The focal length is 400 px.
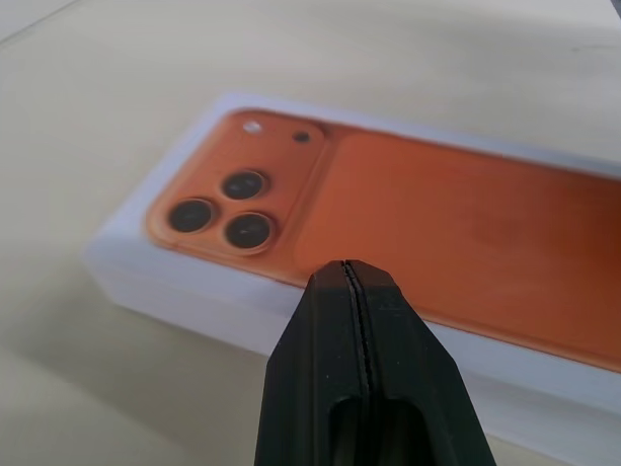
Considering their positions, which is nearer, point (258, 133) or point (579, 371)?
point (579, 371)

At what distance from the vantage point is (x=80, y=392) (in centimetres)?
11.4

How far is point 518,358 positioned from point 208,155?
108mm

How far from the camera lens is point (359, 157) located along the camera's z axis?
0.135 m

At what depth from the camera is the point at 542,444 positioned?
0.321 ft

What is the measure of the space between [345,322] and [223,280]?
0.049 meters

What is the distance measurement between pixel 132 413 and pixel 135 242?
49mm

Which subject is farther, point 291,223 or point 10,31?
point 10,31

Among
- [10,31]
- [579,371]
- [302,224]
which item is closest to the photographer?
[579,371]

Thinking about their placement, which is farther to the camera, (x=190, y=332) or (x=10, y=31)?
(x=10, y=31)

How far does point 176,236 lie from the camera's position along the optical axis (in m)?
0.114

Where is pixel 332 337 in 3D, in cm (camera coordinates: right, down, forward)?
(0.4, 1.7, 6.5)

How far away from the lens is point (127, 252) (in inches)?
4.50

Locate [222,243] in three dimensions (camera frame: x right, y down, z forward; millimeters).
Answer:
(-25, 3, 112)

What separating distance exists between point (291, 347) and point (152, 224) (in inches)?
2.75

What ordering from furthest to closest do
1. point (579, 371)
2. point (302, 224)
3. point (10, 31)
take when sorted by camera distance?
point (10, 31) > point (302, 224) > point (579, 371)

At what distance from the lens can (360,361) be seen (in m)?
0.061

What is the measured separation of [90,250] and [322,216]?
70 millimetres

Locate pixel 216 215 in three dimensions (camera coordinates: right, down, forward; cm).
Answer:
(-2.8, -0.5, 11.8)

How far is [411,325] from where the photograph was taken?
68mm

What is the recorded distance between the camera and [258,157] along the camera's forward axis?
0.134 metres

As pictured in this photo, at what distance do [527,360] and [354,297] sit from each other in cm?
4.6

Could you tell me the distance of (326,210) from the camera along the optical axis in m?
0.119
